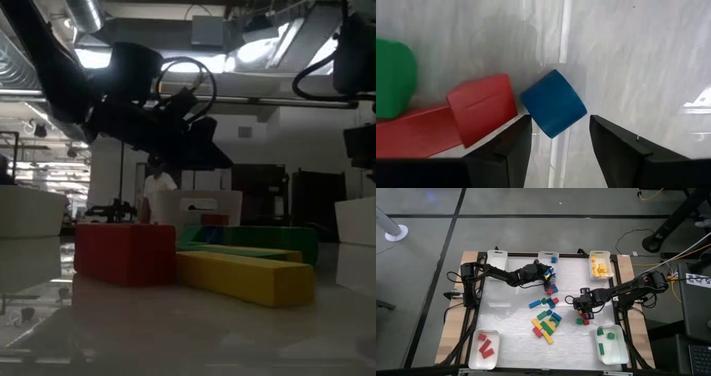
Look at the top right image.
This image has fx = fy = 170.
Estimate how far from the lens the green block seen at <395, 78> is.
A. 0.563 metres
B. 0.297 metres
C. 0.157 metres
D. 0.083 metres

D.

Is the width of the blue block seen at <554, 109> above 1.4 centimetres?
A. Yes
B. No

A.

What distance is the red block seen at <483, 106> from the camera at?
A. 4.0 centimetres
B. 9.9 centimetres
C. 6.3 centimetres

B.

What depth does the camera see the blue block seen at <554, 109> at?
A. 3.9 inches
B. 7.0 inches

A.

